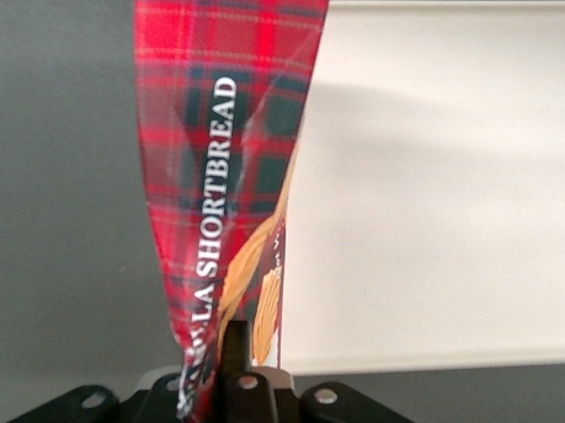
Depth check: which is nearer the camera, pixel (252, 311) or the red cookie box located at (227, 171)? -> The red cookie box located at (227, 171), it seems.
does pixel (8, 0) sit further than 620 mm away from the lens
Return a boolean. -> false
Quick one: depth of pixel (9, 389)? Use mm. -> That's 360 mm.
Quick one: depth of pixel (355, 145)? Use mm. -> Approximately 333 mm.
